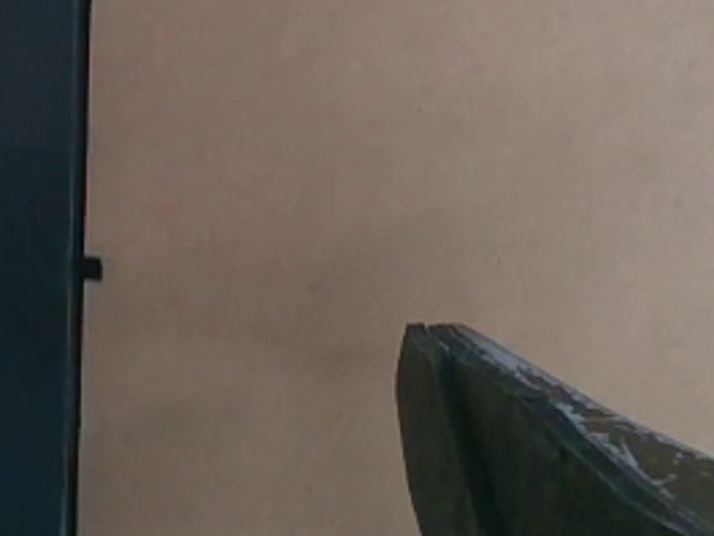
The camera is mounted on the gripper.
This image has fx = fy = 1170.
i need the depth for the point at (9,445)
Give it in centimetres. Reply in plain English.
The distance from the camera to the point at (9,445) is 20.9 centimetres.
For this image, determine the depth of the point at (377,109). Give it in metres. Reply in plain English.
The point at (377,109) sits 0.211 metres from the camera.
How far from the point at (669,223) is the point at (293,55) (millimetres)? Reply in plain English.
In the real scene, the point at (293,55) and the point at (669,223) are separated by 76 millimetres, point to point.
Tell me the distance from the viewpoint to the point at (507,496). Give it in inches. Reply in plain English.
The point at (507,496) is at a depth of 4.8 inches.
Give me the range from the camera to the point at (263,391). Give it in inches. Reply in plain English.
Along the camera's viewing axis, the point at (263,391) is 8.5 inches out.
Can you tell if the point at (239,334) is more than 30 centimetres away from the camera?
nope
